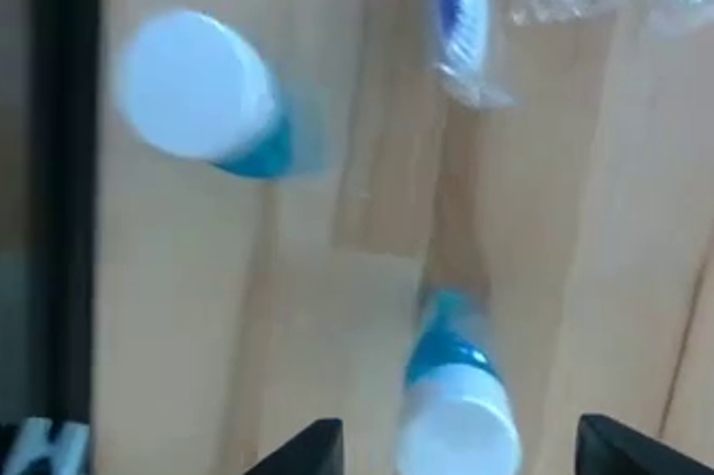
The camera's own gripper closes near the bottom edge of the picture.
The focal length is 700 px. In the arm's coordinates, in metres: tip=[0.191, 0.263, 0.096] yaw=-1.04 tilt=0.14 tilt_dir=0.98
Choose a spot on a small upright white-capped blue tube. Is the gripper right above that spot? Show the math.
Small upright white-capped blue tube: pixel (457, 431)
Spot straight below the gripper: (470, 421)
Error right in the picture ≈ -0.002 m
Error up in the picture ≈ -0.002 m
Picture right, in the arm's axes = (cos(yaw), sin(yaw)) = (cos(-1.04), sin(-1.04)) = (0.506, -0.862)
Picture up, in the arm's axes = (-sin(yaw), cos(yaw)) = (0.862, 0.506)
Move = error right × picture right + error up × picture up = -0.002 × (0.506, -0.862) + (-0.002) × (0.862, 0.506) = (-0.003, 0.001) m
Target = tip + move = (0.191, 0.263) + (-0.003, 0.001) = (0.188, 0.264) m
Length of the move = √((-0.003)² + 0.001²) = 0.003 m
Lined up (within 0.02 m)? 0.003 < 0.02, so yes
